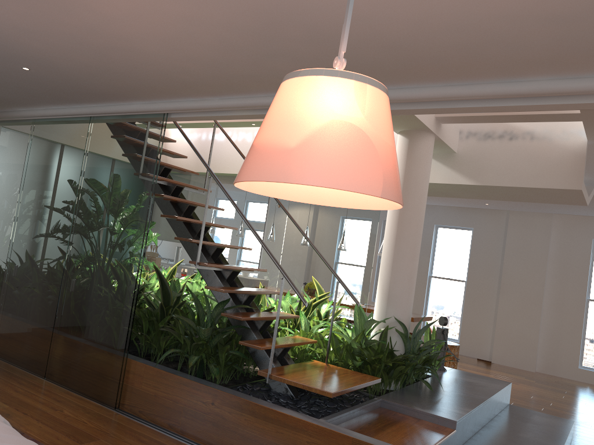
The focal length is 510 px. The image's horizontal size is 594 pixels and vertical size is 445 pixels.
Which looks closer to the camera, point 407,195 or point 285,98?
point 285,98

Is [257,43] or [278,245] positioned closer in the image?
[257,43]

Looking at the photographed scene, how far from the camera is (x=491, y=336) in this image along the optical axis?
9130mm

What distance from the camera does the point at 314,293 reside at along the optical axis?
5.90 m

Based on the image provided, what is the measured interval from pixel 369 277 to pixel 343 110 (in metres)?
4.73

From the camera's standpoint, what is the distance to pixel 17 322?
15.3 ft

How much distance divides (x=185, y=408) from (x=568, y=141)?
12.7 feet

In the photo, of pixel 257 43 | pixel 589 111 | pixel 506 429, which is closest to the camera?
pixel 257 43

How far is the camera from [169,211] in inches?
178

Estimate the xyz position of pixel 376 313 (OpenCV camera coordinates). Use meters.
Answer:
(0.69, 0.79, 4.46)

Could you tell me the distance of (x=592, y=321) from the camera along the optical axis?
27.6 ft

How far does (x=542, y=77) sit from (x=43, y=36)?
2.64 meters

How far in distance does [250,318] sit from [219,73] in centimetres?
171

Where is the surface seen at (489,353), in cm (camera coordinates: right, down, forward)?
(341, 233, 911)

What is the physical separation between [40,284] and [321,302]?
2.56 m

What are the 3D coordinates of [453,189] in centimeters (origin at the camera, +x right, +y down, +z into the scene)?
(164, -34, 539)

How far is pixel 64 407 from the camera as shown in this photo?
3.76 m

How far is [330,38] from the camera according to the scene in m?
2.36

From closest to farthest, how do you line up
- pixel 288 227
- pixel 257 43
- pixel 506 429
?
1. pixel 257 43
2. pixel 506 429
3. pixel 288 227

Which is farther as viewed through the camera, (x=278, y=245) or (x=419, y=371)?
(x=278, y=245)

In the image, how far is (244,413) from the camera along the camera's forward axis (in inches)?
130

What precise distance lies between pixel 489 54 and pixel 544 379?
284 inches

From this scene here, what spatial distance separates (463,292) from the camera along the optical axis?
31.4ft
